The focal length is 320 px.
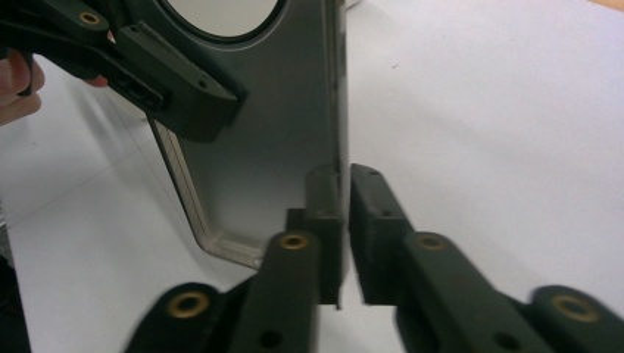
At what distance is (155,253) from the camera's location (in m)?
0.210

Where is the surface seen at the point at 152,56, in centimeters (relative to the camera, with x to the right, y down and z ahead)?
(-4.9, -3.7, 9.9)

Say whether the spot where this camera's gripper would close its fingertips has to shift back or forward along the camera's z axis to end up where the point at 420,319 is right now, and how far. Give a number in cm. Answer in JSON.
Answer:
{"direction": "back", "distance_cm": 5.3}

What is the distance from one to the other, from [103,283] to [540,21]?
406 millimetres

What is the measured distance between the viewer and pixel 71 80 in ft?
1.060

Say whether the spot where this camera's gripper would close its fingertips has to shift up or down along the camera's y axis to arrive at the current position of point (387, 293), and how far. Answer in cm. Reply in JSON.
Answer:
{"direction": "down", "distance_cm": 2.1}

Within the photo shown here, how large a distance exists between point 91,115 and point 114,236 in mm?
136

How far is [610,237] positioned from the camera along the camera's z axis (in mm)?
179

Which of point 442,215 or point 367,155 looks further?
point 367,155

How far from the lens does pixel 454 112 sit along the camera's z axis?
0.241 metres

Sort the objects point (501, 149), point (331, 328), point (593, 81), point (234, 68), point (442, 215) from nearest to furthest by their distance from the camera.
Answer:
1. point (234, 68)
2. point (331, 328)
3. point (442, 215)
4. point (501, 149)
5. point (593, 81)

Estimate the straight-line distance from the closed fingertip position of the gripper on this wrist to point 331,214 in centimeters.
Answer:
3.8

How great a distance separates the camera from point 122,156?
10.22 inches

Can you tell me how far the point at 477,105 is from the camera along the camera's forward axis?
24.2cm

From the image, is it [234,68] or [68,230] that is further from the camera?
[68,230]

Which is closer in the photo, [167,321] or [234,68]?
[167,321]

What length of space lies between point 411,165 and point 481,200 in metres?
0.049

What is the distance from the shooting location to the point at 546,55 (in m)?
0.262

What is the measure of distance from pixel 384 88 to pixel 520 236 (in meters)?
0.145

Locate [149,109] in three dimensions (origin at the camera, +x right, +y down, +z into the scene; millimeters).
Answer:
(-56, -23, 110)

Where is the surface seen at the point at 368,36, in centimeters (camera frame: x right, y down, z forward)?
(5.4, -13.3, 30.3)

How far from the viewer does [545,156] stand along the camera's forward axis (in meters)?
0.212

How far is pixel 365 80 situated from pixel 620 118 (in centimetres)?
18.0

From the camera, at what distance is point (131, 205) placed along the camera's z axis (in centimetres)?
23.3

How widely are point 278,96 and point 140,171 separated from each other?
0.192m

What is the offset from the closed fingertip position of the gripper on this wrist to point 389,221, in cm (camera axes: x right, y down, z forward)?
(0.8, 0.4, -4.1)

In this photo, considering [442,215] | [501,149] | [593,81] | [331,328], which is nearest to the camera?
[331,328]
